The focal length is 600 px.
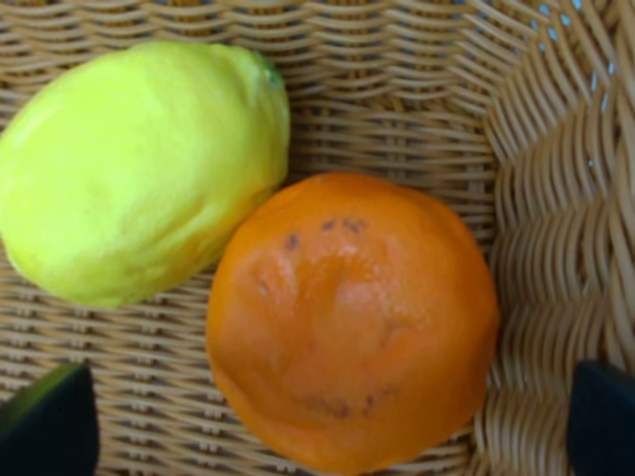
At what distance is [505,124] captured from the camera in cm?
17.5

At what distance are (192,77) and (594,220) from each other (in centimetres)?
10.0

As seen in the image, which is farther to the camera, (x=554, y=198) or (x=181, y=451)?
(x=181, y=451)

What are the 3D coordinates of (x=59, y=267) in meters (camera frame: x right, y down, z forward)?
(-0.062, 0.007, 0.144)

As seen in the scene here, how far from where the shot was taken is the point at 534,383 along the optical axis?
0.155 metres

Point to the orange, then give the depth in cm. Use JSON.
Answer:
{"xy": [352, 317], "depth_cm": 13.0}

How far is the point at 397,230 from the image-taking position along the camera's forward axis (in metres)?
0.131

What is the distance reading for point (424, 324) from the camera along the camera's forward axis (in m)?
0.127

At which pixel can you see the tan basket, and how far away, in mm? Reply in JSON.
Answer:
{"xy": [556, 198], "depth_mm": 154}

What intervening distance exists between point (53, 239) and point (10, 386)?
0.090 meters

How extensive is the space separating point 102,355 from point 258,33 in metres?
0.115

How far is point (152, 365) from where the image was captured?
0.656ft

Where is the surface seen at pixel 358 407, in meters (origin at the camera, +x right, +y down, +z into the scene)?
(0.008, 0.036, 0.129)

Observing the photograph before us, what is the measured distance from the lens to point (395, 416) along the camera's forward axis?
129 millimetres

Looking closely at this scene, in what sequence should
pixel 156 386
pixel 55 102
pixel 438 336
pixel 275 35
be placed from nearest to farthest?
pixel 438 336, pixel 55 102, pixel 275 35, pixel 156 386

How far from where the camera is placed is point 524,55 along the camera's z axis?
16.0 cm

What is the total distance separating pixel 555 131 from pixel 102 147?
111 millimetres

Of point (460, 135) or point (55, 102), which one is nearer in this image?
point (55, 102)

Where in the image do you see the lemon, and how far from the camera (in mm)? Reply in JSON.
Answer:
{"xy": [129, 169], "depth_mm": 142}

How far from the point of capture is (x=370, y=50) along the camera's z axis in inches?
6.84
